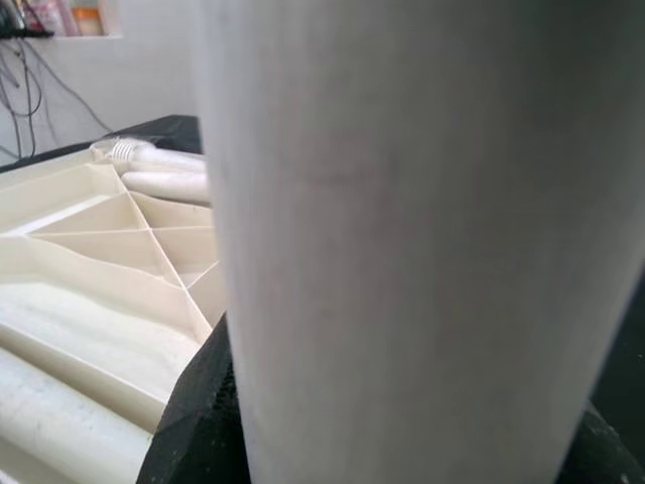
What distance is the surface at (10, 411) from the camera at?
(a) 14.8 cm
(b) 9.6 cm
a
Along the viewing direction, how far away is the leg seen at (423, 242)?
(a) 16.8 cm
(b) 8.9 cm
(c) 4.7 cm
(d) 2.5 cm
c
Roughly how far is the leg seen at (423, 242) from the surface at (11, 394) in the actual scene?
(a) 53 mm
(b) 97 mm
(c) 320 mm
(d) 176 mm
d
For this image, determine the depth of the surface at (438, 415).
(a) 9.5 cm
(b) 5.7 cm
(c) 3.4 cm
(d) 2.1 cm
b
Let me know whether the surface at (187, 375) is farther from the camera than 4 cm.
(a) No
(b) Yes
b
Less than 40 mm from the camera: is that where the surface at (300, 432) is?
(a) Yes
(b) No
b
